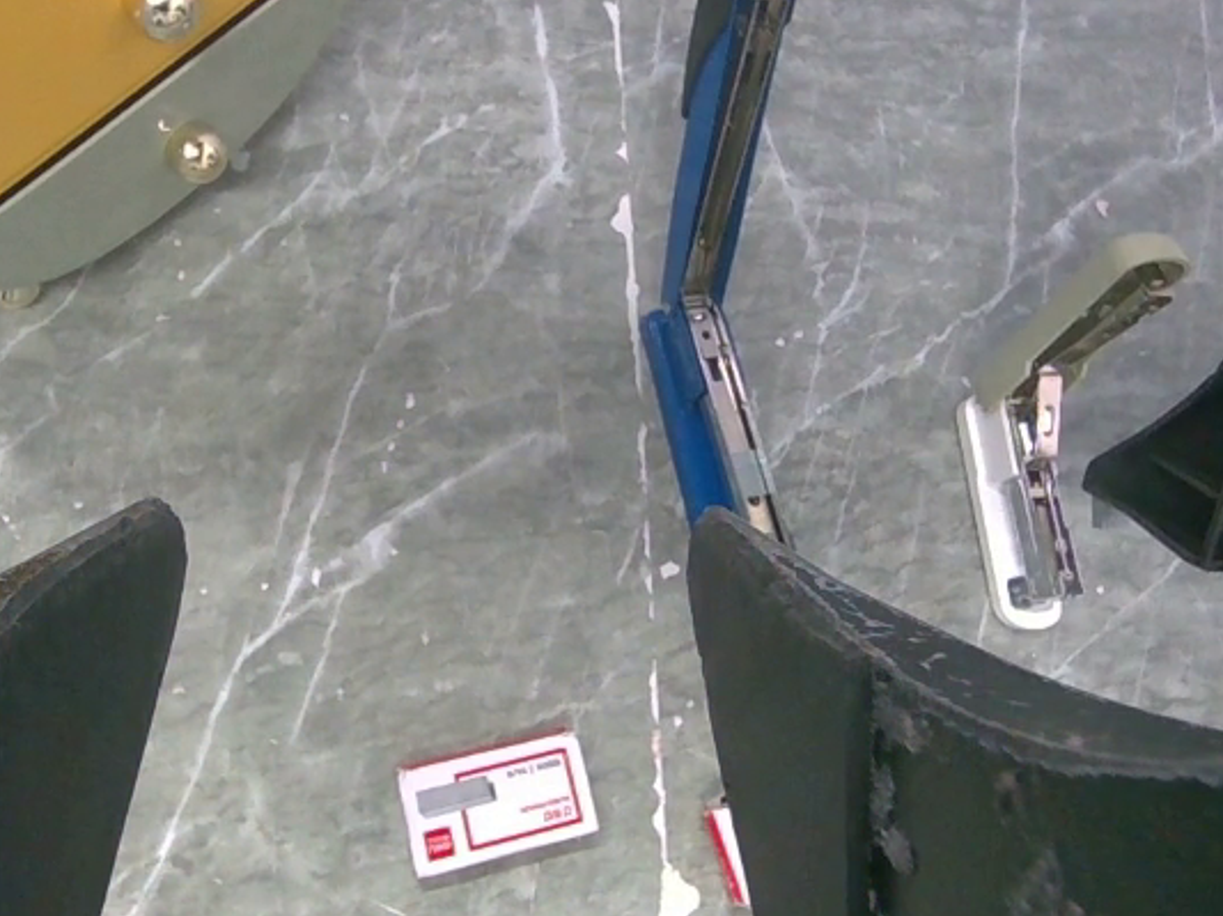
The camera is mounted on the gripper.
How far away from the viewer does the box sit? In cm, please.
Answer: 35.8
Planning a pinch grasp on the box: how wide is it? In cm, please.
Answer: 3.9
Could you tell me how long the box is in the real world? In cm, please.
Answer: 6.8
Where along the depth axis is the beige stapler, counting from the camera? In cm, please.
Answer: 41.9
